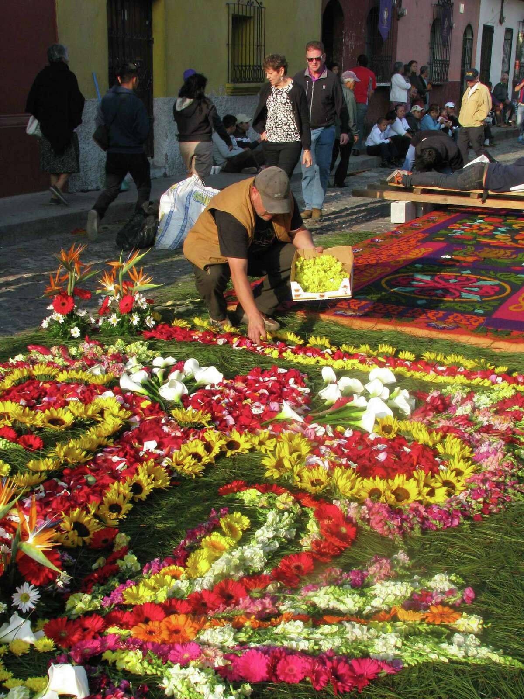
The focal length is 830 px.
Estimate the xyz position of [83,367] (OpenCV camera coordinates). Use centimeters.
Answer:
(-94, 9, 436)

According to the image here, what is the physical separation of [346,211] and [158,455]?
7596mm

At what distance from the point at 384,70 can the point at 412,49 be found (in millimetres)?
2311

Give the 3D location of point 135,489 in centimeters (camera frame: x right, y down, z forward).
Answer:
(-47, 52, 309)

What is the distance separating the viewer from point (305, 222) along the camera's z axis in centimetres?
941

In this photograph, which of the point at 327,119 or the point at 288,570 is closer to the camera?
the point at 288,570

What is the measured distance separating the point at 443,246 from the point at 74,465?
5.46 m

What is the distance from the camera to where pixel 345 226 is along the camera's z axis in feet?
30.5

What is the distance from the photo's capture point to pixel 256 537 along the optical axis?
2.83 meters

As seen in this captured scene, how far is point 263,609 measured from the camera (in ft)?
7.95

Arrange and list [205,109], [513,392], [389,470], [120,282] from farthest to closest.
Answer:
1. [205,109]
2. [120,282]
3. [513,392]
4. [389,470]

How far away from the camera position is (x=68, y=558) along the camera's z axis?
8.71 ft

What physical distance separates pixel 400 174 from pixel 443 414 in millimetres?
6001

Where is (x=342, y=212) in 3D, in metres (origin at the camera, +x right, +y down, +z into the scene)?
(0.99, -1.69, 10.34)

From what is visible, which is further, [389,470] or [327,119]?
[327,119]

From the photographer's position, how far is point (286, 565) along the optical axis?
8.66 feet

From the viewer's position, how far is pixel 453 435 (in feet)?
11.3

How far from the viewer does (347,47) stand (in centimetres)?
1942

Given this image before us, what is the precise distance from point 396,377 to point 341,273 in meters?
0.80

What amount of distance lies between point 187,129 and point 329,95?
1.66 metres

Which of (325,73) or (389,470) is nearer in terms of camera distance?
(389,470)

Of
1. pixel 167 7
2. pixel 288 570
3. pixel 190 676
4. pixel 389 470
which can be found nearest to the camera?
pixel 190 676

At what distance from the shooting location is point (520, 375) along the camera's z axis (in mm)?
4359
